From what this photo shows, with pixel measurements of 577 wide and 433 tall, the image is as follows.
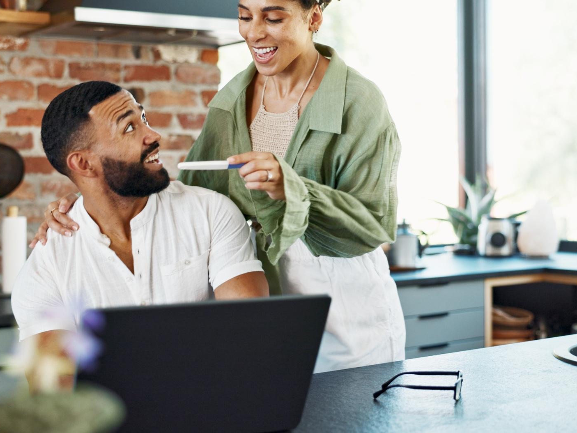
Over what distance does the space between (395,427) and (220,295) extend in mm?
608

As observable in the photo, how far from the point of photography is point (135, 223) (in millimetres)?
1636

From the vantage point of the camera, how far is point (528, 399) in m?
1.26

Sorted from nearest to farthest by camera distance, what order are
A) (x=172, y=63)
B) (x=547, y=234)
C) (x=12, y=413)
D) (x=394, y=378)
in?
(x=12, y=413) → (x=394, y=378) → (x=172, y=63) → (x=547, y=234)

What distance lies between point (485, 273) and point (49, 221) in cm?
208

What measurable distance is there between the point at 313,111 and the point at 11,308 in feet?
3.92

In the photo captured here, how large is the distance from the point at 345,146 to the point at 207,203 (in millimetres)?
319

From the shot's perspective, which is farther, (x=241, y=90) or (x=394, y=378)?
(x=241, y=90)

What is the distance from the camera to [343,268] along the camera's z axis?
1.80 meters

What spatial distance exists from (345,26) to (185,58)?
1126 millimetres

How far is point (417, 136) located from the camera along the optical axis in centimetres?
420

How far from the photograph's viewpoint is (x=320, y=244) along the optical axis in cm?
167

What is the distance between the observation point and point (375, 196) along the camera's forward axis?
5.48 ft

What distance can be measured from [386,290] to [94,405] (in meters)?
1.45

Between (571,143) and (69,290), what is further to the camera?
(571,143)

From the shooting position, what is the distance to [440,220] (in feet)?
13.2

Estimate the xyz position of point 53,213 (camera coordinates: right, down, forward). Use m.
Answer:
(-0.49, -0.01, 1.66)

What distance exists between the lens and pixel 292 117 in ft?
5.93

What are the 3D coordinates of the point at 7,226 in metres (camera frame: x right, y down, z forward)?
(-0.92, 0.03, 2.61)

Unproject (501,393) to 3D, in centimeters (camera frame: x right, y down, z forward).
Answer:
(34, 28, 129)

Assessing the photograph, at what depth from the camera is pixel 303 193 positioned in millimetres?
1457

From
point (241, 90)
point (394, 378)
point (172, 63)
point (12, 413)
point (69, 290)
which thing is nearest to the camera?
point (12, 413)
